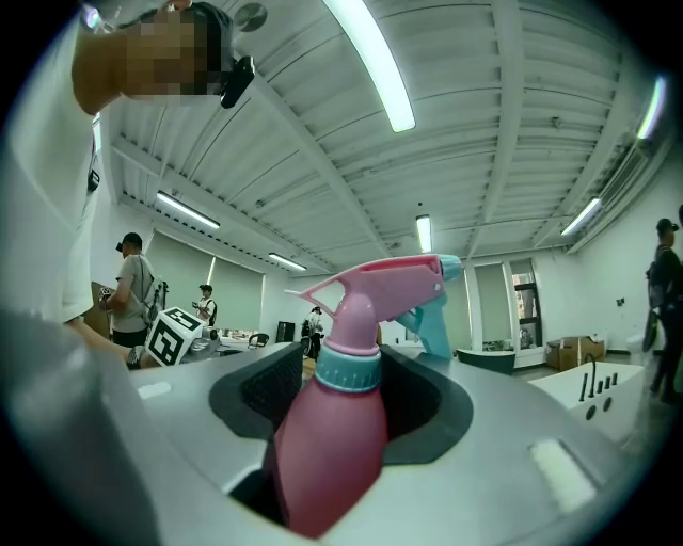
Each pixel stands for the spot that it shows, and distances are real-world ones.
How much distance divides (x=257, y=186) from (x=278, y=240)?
149.5cm

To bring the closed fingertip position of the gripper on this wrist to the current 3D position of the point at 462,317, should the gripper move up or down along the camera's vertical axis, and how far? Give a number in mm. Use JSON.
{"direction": "down", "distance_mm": 1131}

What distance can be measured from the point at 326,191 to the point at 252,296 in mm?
4230

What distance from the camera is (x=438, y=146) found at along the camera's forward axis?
1342mm

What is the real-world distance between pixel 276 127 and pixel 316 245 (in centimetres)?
273.0

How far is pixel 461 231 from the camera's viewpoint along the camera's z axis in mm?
2785

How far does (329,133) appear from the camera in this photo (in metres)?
1.357

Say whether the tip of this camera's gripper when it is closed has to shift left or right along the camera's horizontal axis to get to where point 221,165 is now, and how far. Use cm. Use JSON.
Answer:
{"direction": "left", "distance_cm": 160.9}

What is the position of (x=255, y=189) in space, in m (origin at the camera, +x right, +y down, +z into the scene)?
(-1.290, -1.180, 2.108)

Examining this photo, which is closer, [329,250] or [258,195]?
[258,195]

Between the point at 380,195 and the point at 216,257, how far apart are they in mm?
4562

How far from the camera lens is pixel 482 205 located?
6.504ft

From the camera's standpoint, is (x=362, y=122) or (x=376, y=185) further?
(x=376, y=185)

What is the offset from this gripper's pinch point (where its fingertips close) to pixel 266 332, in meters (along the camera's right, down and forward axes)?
(-2.522, 2.091, 4.798)

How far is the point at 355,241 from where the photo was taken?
3.530 m

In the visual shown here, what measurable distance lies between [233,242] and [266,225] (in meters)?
1.709

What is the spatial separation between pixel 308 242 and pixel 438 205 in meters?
2.764

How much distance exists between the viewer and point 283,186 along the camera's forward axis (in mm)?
2076

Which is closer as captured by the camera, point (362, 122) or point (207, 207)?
point (362, 122)

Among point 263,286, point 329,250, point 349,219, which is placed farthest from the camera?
point 263,286

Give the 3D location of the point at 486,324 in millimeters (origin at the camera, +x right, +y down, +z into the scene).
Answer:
(3333, 1312, 2891)

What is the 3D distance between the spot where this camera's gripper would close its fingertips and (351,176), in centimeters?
216.6

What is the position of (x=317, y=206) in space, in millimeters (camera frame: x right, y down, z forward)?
(-394, -996, 2487)

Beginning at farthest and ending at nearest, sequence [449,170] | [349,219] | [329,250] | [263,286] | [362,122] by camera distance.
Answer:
[263,286]
[329,250]
[349,219]
[449,170]
[362,122]

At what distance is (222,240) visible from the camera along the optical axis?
3860 millimetres

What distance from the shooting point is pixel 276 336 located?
5176 millimetres

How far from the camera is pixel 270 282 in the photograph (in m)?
5.261
